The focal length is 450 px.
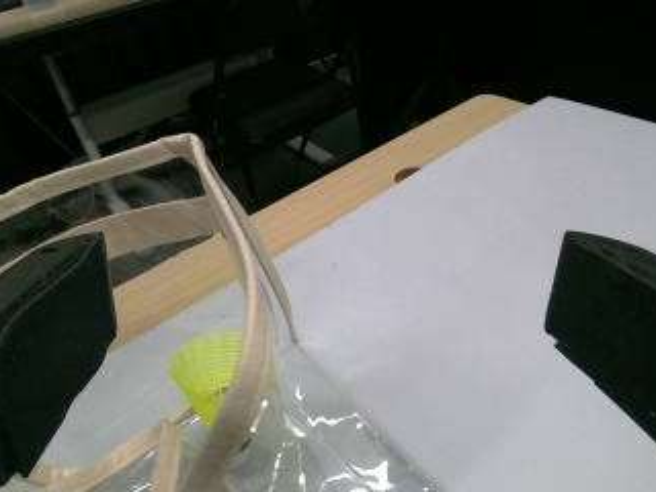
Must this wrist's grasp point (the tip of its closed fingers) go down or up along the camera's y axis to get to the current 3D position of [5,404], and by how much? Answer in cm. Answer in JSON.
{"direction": "down", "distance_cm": 2.0}

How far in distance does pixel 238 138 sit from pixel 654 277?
1.157 metres

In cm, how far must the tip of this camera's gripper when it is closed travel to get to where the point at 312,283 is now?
29.0

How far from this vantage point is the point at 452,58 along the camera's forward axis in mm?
1483

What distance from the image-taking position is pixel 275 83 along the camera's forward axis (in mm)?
1303

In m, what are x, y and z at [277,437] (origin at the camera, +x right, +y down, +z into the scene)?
(-0.034, 0.128, 0.295)

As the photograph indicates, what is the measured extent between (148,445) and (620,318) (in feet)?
0.978

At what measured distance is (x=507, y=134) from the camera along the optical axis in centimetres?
56.3

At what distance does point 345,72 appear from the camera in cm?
133.3

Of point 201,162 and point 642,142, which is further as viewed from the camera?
point 642,142

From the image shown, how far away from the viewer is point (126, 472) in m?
0.278

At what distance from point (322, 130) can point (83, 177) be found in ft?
5.705

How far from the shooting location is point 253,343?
4.85 inches

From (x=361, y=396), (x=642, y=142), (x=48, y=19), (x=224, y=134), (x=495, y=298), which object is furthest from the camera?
(x=224, y=134)

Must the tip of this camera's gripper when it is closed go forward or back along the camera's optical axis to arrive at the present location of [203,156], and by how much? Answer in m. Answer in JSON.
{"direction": "forward", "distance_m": 0.072}

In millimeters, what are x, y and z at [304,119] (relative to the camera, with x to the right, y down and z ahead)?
(-65, -340, 1200)

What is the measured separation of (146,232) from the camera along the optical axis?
0.236 m

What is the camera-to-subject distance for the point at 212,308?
0.386m

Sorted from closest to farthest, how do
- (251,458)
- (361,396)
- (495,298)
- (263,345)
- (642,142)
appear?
(263,345) < (251,458) < (361,396) < (495,298) < (642,142)

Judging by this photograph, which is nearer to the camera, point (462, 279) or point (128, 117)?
point (462, 279)

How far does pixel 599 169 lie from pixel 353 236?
0.282 meters

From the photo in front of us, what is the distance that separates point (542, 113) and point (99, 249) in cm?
62.9

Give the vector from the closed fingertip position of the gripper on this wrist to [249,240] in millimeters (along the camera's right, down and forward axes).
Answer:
(-30, -4, 38)

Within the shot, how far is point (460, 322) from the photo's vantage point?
35.9 centimetres

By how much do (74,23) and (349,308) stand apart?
807mm

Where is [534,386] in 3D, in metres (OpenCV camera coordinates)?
(0.142, 0.097, 0.315)

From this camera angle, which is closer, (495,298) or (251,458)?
(251,458)
